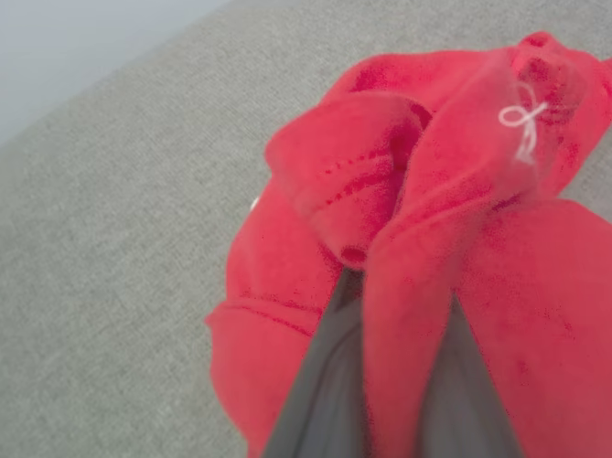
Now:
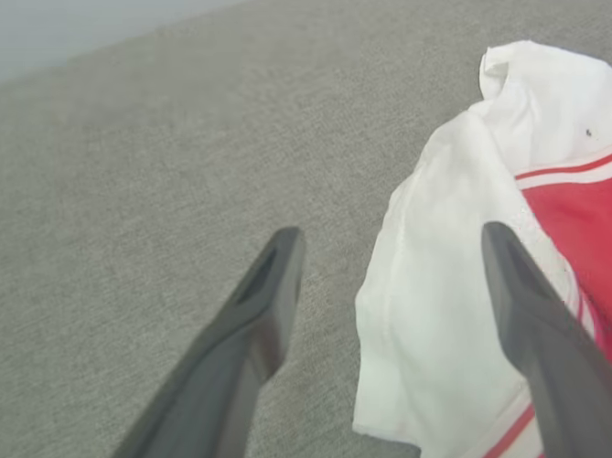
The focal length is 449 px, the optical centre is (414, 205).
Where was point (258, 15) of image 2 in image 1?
[142, 81]
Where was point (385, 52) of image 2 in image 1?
[280, 96]
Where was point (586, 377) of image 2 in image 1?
moved
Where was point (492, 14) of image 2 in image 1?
[385, 24]
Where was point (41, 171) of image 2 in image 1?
out of view
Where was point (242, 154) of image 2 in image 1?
[150, 254]
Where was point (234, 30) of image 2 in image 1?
[119, 105]
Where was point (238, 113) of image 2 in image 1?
[138, 207]
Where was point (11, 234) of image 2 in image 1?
out of view
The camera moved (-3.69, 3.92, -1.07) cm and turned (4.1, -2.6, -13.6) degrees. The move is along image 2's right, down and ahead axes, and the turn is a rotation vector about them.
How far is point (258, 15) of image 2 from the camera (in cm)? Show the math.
Match in image 1: (142, 81)
Lens distortion: small
With the camera's turn undone = (142, 81) rotated by (-4.1, 2.6, 13.6) degrees = (205, 62)
Parallax in x = 205 - 258 = -53 px
Pixels from centre = 205 - 414 = -209 px
Depth = (focal length × move right - pixels from centre × move ahead) / parallax = (449 × (-3.69) - (-209) × (-1.07)) / (-53) = (-1656.81 - 223.63) / (-53) = -1880.44 / (-53) = 35.5 cm
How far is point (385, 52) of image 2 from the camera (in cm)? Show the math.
Match in image 1: (280, 96)
Lens distortion: small
With the camera's turn undone = (280, 96) rotated by (-4.1, 2.6, 13.6) degrees = (328, 105)
Parallax in x = 328 - 385 = -57 px
Pixels from centre = 328 - 414 = -86 px
Depth = (focal length × move right - pixels from centre × move ahead) / parallax = (449 × (-3.69) - (-86) × (-1.07)) / (-57) = (-1656.81 - 92.02) / (-57) = -1748.83 / (-57) = 30.7 cm
